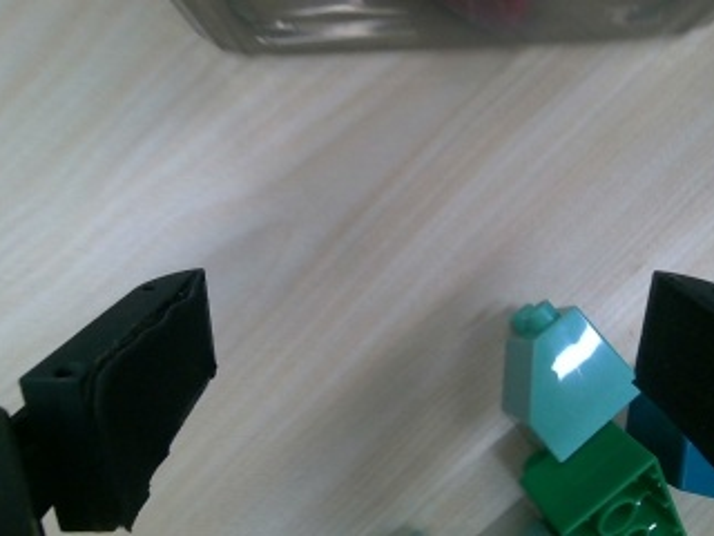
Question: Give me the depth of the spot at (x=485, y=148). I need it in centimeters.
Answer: Roughly 17.1 centimeters.

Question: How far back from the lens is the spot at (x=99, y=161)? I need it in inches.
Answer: Roughly 7.1 inches.

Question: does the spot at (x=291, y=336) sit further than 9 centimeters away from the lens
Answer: Yes.

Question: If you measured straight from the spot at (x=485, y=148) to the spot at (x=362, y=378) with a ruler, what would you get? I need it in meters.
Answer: Roughly 0.091 meters.

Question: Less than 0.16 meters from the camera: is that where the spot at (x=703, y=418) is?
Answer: Yes.

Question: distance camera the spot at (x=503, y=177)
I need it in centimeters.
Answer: Roughly 16.9 centimeters.

